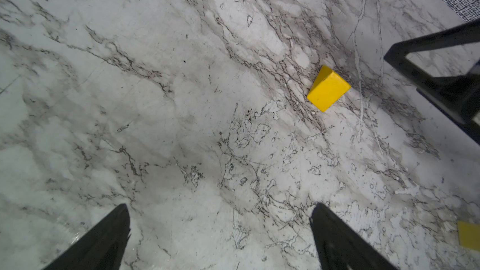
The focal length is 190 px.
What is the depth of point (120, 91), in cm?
17.8
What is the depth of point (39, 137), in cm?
15.4
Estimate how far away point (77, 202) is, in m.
0.15
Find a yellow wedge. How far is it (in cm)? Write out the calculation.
Position in the image: (327, 88)
Edge pixels: (315, 80), (337, 99)
Size in the image = sqrt((337 - 315)**2 + (99 - 80)**2) = 29 px
True size ~ 3.4 cm
Distance from the camera = focal length * true size / size in the image = 190 * 3.4 / 29 = 22.3 cm
